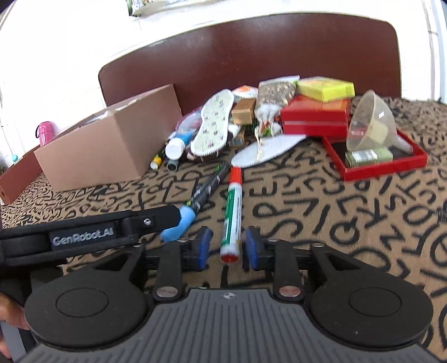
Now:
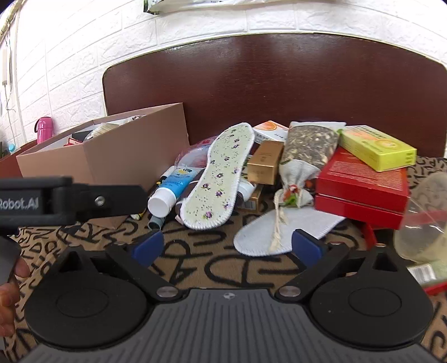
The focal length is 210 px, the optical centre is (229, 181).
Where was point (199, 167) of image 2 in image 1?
[195, 128]
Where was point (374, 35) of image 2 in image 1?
[321, 8]
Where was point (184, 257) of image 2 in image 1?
[199, 178]
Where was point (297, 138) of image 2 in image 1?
[264, 91]
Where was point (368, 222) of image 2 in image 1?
[323, 135]
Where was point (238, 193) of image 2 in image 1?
[228, 131]
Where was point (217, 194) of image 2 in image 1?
[214, 133]
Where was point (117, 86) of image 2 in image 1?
[113, 80]
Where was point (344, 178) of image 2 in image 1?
[299, 108]
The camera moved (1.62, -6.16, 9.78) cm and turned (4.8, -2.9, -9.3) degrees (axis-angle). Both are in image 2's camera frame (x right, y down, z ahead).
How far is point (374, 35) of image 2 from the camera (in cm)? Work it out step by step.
Match in image 1: (321, 8)
Lens distortion: too large to triangulate
Estimated depth ≈ 27.5 cm
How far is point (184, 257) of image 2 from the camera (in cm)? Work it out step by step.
Match in image 1: (199, 178)
Lens distortion: too large to triangulate
Estimated depth ≈ 19.4 cm
